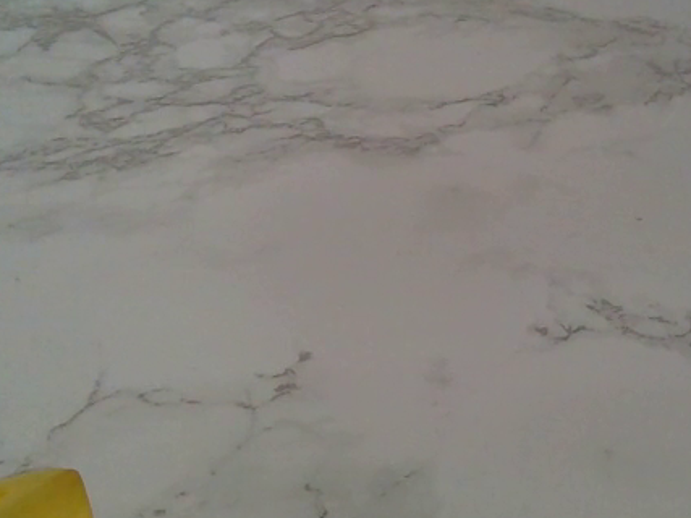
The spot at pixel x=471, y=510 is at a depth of 0.146 m.
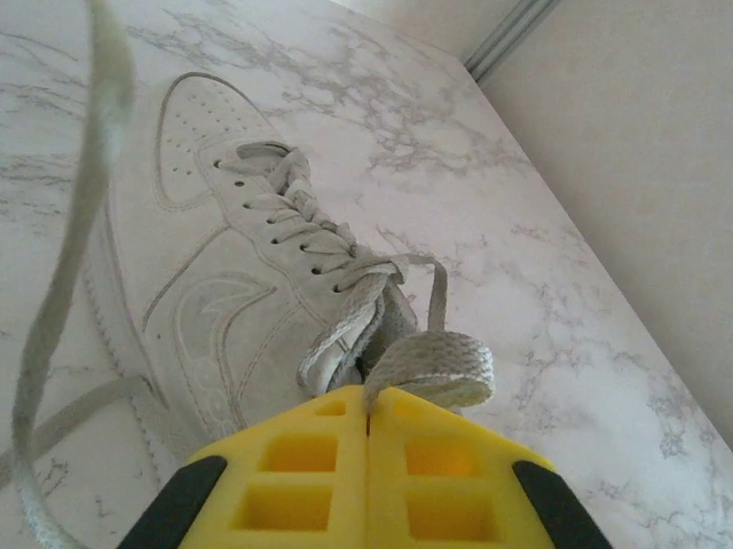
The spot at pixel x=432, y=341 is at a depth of 0.081 m.
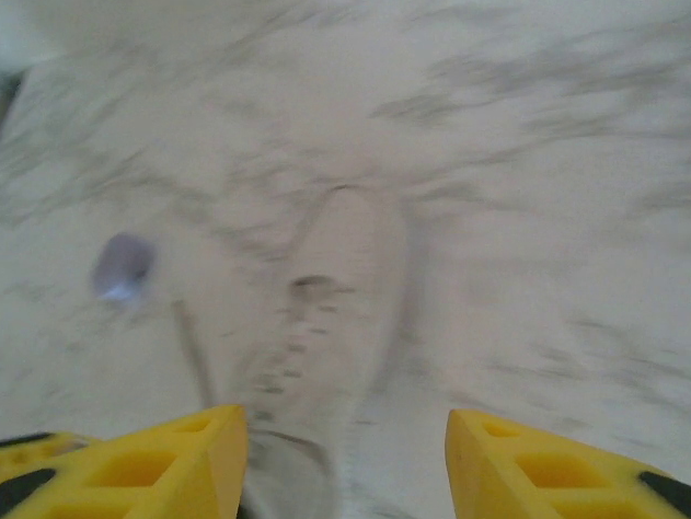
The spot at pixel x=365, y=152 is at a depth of 0.344 m.
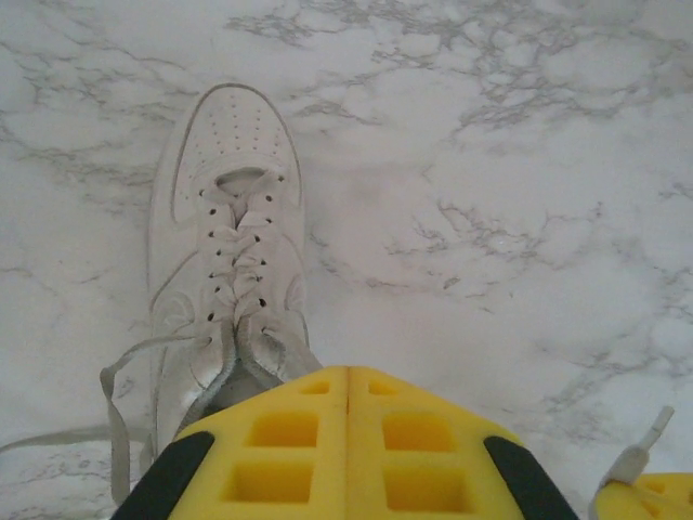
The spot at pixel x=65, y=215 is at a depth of 0.270 m.
